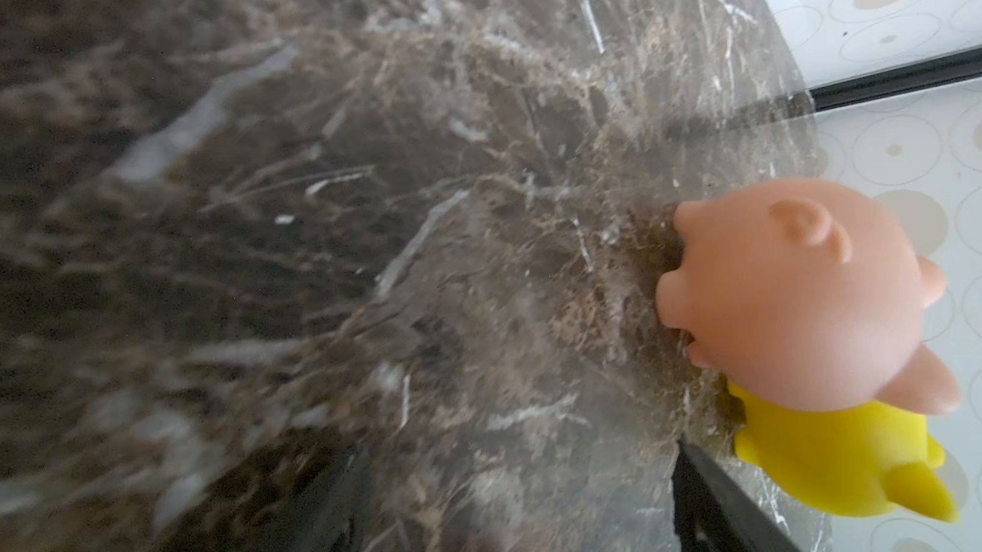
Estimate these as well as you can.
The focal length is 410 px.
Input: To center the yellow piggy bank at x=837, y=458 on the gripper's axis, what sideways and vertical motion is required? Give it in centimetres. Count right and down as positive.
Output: +19.1, +13.3
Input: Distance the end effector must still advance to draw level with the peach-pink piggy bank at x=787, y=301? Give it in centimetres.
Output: 8.1
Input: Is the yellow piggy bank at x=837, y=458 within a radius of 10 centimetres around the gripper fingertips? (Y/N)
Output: N
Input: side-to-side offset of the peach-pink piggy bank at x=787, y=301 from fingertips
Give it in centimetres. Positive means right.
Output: +11.5
